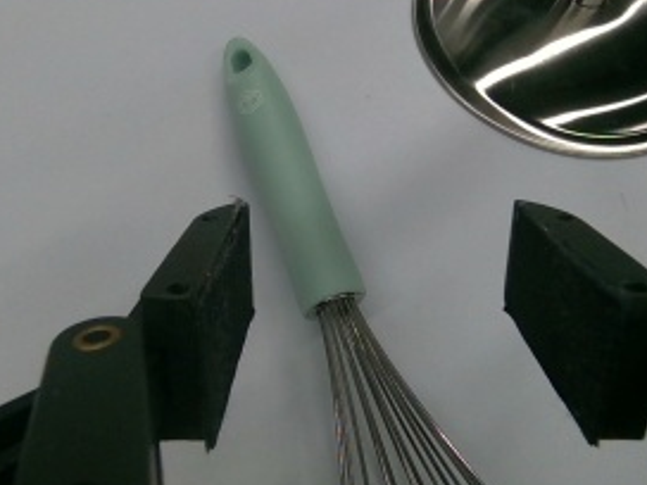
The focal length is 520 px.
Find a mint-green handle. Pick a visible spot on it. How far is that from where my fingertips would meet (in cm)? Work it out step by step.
Where the fingertips would meet: pixel (370, 246), depth ≈ 11.4 cm
Mint-green handle: pixel (324, 272), depth ≈ 16.3 cm
Ahead = object depth - fingertip depth = 16.3 - 11.4 = 4.9 cm
Right of the fingertips ≈ -1.0 cm
Down from the fingertips ≈ 1.1 cm
Straight-line distance = √(ahead² + right² + down²) = √(4.9² + (-1.0)² + 1.1²) = 5.1 cm
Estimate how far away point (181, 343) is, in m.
0.071
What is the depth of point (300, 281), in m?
0.166
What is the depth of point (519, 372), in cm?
17.9
